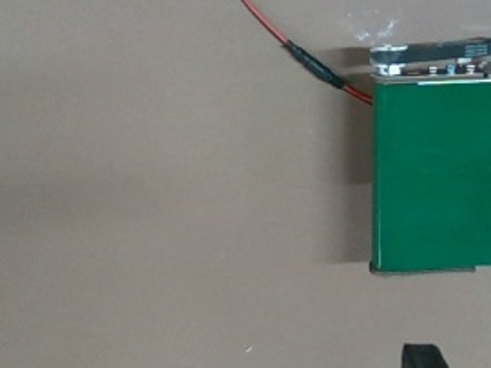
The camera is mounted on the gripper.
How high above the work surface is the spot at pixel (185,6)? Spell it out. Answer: Zero millimetres.
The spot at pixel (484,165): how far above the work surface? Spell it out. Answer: Sixty-eight millimetres.
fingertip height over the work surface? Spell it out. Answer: Four hundred nineteen millimetres.
